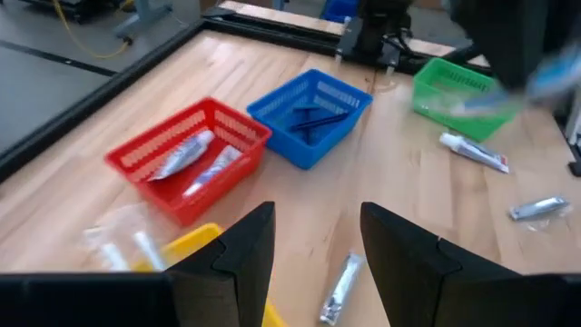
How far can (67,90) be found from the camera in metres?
1.78

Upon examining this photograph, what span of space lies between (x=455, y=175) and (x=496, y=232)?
0.09 m

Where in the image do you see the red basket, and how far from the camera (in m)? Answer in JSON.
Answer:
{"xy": [186, 159], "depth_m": 0.355}

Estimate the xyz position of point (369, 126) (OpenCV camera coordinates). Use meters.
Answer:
(0.120, -0.062, 0.460)

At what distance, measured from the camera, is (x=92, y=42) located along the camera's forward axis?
2191mm

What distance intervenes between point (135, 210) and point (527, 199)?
492 mm

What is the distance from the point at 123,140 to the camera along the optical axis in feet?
1.30

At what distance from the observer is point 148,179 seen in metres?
0.35

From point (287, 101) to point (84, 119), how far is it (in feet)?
0.95

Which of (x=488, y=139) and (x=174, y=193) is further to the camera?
(x=488, y=139)

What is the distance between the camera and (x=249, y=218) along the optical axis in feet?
0.30

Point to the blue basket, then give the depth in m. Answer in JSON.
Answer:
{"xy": [310, 114], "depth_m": 0.454}

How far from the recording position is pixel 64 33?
224.4 centimetres

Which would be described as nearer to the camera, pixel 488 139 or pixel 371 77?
pixel 488 139

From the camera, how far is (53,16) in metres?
2.39

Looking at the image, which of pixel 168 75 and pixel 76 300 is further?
pixel 168 75

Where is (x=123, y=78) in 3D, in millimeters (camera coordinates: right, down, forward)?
(-271, -140, 468)

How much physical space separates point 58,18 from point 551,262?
3302 millimetres

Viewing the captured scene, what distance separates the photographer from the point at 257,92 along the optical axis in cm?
50.0
